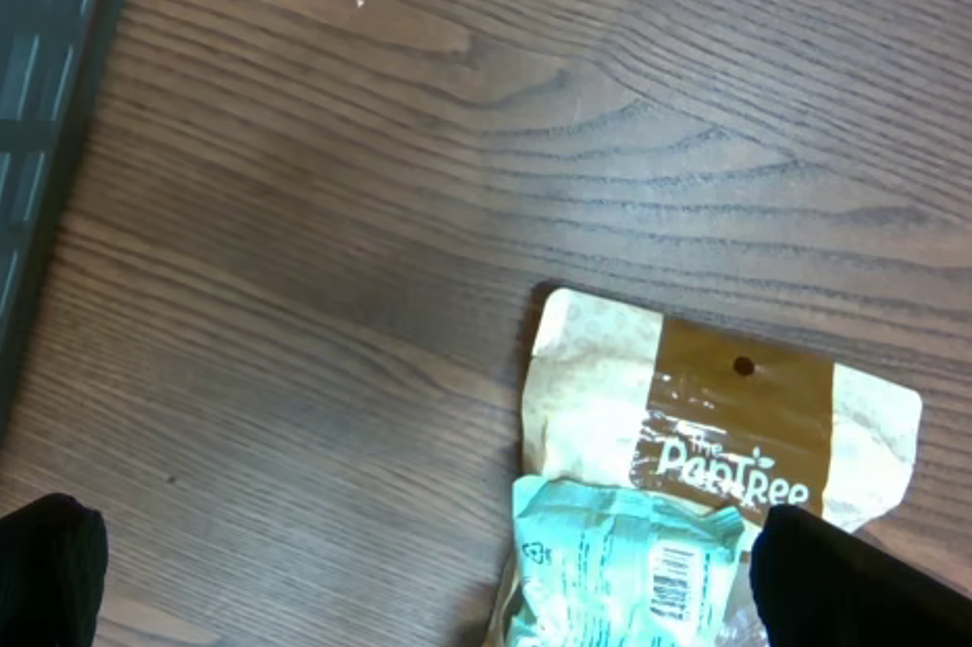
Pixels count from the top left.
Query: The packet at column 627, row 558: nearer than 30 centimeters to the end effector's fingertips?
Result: Yes.
